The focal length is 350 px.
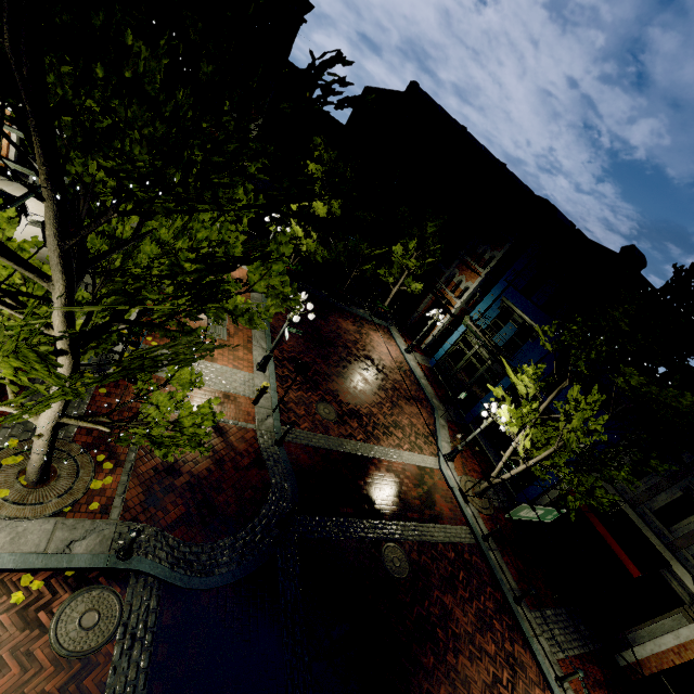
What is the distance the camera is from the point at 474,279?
23531 millimetres

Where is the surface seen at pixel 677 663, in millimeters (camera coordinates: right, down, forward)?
(10497, 10049, 11031)

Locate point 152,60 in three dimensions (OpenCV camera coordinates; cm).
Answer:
(-145, -213, 258)

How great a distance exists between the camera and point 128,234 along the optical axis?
5.10 meters

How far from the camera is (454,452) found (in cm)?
1566

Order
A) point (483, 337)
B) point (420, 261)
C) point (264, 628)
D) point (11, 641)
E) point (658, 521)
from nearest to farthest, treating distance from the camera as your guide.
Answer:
1. point (11, 641)
2. point (264, 628)
3. point (658, 521)
4. point (483, 337)
5. point (420, 261)

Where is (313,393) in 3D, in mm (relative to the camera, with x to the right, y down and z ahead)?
(-1378, 1921, 14461)

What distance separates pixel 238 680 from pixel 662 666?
13823 mm

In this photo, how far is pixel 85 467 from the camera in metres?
7.61

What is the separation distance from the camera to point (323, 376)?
1580 cm

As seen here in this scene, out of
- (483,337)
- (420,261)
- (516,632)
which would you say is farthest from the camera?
(420,261)

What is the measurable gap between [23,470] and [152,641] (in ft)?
13.7

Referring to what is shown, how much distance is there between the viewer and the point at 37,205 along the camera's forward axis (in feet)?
45.0

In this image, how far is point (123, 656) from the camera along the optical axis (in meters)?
5.89

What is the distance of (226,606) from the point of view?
721 cm

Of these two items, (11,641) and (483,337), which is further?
(483,337)

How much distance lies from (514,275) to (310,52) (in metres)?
21.5

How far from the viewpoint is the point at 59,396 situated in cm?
351

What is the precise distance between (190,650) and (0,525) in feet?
13.4

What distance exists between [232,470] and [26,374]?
284 inches

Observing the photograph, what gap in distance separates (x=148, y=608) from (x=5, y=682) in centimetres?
191

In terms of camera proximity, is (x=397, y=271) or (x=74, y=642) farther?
(x=397, y=271)

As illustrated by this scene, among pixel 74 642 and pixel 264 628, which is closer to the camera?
pixel 74 642
